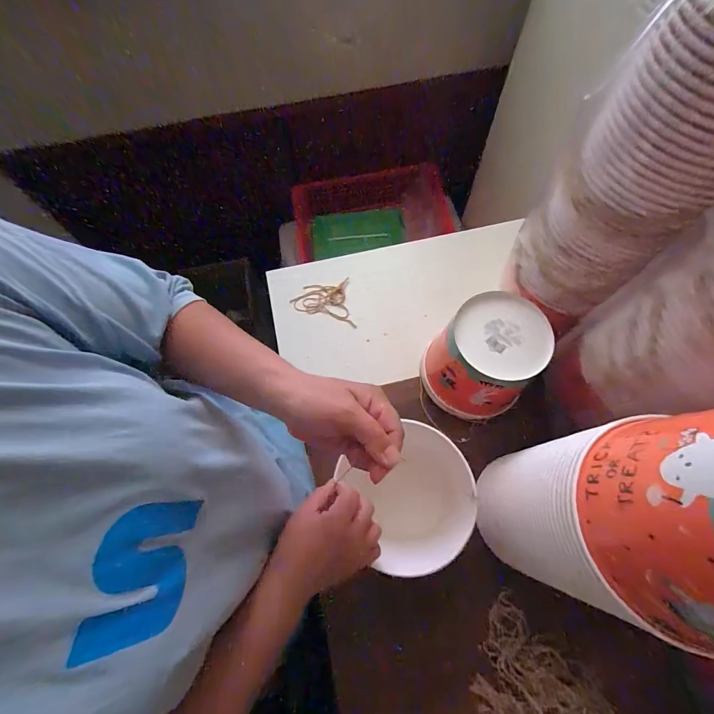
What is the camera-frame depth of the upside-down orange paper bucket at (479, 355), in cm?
51.8
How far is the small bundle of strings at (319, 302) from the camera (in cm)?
64.1
